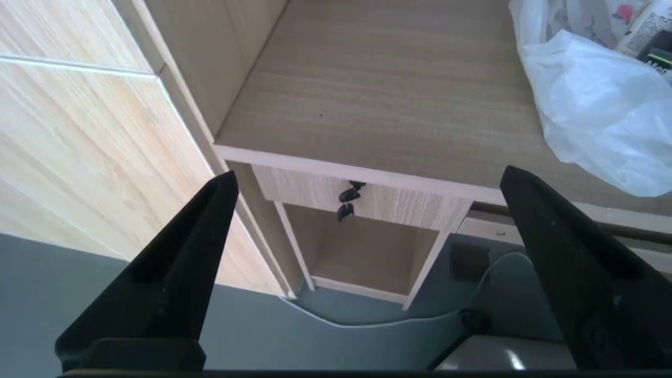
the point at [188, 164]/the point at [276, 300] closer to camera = the point at [188, 164]
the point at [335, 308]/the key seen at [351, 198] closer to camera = the key seen at [351, 198]
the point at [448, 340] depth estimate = 96.0 cm
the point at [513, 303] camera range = 100.2 cm
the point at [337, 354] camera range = 95.6 cm
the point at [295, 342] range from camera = 97.6 cm
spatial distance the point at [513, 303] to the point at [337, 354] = 53.3 cm
